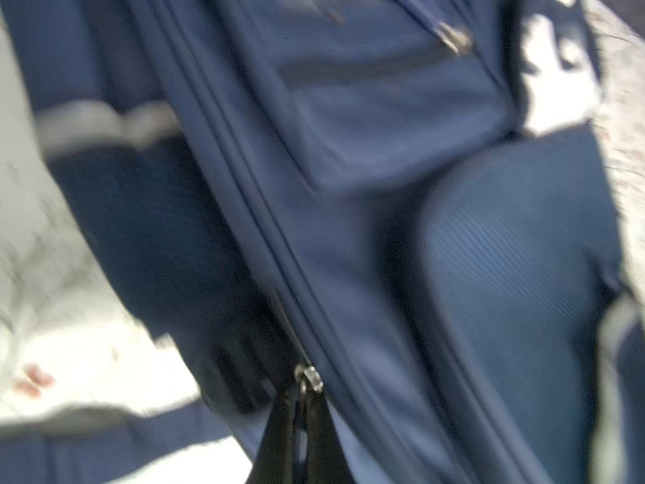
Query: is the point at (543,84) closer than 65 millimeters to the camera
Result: No
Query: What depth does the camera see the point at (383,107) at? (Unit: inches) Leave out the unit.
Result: 4.2
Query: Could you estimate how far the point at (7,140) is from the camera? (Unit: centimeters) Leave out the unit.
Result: 10.9
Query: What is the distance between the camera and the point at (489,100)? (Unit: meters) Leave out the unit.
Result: 0.138
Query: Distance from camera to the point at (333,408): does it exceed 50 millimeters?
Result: Yes
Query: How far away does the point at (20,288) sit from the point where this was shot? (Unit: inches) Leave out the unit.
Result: 4.4
